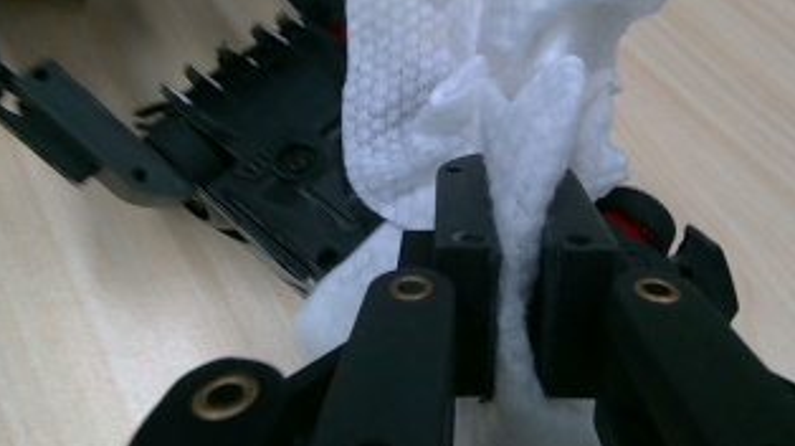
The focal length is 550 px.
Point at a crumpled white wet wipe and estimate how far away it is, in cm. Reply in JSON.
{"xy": [484, 46], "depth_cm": 9.8}
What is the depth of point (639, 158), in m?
0.173
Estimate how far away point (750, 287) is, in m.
0.151
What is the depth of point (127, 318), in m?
0.139
